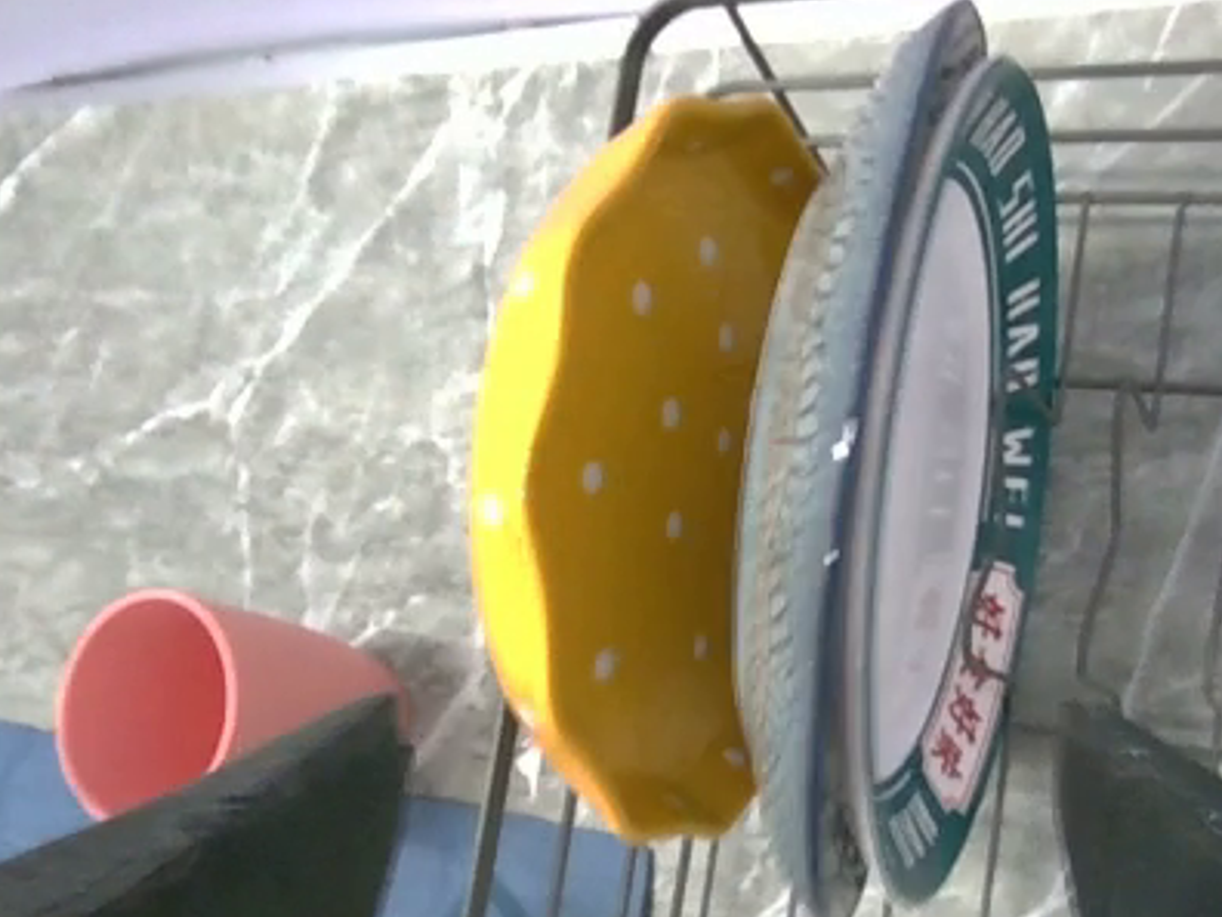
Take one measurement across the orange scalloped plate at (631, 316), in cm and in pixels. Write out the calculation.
Physical size ~ 16.0 cm
Edges: (594, 806), (666, 105)
Size in pixels = sqrt((666 - 594)**2 + (806 - 105)**2) = 705 px
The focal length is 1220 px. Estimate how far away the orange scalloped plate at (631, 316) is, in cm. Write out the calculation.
Distance = focal length * physical size / size in pixels = 1220 * 16.0 / 705 = 27.7 cm
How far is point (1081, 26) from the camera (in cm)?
42.0
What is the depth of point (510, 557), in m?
0.247
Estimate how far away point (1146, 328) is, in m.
0.398
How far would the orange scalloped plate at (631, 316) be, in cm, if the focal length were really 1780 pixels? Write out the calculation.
Distance = focal length * physical size / size in pixels = 1780 * 16.0 / 705 = 40.4 cm
